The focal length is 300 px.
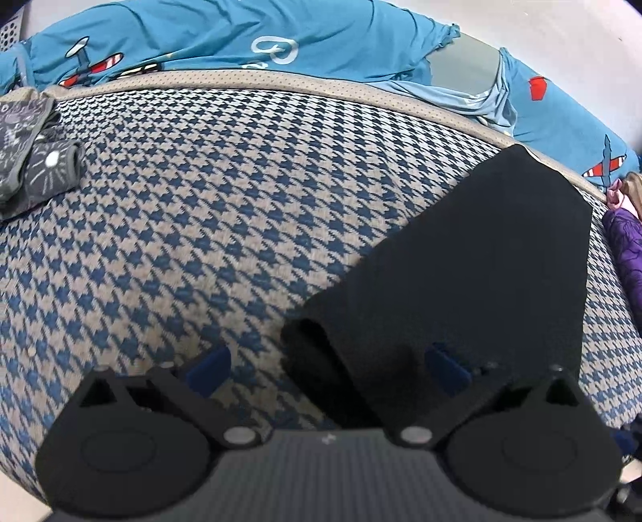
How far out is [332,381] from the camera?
152mm

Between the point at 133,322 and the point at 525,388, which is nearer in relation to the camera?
the point at 525,388

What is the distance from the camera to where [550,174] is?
1.135ft

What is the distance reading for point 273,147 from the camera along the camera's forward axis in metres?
0.281

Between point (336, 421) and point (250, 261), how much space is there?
0.391ft

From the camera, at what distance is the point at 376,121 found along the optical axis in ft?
1.154

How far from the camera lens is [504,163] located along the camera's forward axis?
321 millimetres

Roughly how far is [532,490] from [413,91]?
48.9cm

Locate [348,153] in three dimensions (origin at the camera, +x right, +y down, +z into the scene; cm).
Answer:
(2.1, -13.1, 29.8)

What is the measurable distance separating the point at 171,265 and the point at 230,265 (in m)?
0.043

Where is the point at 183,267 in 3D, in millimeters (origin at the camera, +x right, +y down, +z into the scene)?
(-98, -6, 186)

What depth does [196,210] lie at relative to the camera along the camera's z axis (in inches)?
8.68

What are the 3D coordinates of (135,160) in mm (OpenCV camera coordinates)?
(-196, -118, 240)

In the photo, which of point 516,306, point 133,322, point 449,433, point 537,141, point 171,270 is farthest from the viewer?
point 537,141

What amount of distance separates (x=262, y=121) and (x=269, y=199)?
0.437 feet

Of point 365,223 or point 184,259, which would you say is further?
point 365,223

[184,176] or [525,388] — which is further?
[184,176]

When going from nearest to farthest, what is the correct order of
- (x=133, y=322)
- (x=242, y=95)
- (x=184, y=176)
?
(x=133, y=322), (x=184, y=176), (x=242, y=95)

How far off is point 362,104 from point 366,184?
7.89 inches

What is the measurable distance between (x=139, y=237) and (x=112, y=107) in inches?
11.30

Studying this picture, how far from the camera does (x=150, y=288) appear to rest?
171 mm

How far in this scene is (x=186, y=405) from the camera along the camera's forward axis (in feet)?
0.228

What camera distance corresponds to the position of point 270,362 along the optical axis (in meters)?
0.162
